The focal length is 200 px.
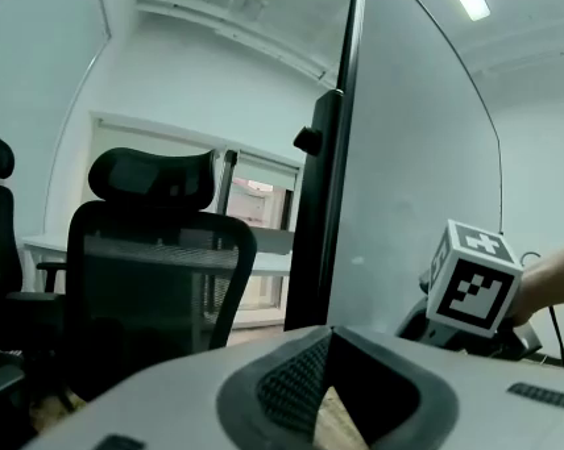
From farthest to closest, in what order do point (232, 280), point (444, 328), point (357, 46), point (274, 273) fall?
point (274, 273)
point (232, 280)
point (357, 46)
point (444, 328)

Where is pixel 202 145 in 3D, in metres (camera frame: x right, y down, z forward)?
(-0.773, -0.746, 1.836)

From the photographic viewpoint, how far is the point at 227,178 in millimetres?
1980

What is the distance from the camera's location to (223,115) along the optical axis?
1762 mm

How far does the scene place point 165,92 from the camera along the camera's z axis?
1.54m

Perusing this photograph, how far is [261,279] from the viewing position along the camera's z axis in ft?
7.74

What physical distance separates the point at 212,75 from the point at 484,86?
9.716 feet

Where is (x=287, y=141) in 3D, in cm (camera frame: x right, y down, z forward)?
(4.1, -89.0, 205.4)

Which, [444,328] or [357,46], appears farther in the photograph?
[357,46]

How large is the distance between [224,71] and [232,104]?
0.36m

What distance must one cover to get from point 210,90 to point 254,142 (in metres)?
0.66

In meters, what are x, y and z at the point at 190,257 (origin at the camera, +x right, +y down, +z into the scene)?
(-0.178, 0.061, 0.382)

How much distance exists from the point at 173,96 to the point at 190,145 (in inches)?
18.38

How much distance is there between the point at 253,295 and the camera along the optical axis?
2327 mm

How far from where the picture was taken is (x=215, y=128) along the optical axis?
175.4cm

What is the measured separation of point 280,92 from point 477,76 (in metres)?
2.32

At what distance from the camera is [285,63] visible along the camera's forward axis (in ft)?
6.20

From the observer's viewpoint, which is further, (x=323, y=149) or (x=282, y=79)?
(x=282, y=79)

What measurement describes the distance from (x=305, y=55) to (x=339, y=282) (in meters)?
2.29

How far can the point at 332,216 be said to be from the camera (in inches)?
5.81

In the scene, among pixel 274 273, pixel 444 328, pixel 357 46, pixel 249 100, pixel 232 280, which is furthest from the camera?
pixel 249 100

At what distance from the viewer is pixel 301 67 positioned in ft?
5.83

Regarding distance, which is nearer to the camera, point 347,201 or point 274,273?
point 347,201
